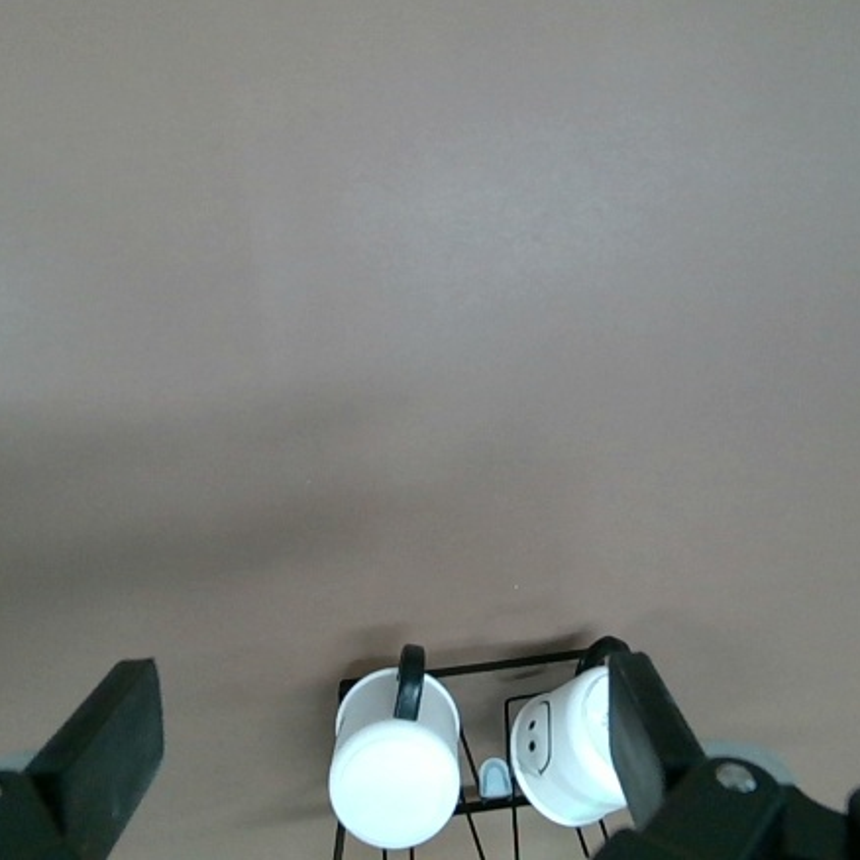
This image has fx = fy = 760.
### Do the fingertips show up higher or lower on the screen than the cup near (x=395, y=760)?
higher

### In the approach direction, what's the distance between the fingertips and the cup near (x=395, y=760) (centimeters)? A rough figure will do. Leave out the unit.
31

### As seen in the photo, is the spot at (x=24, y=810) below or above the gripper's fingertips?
below

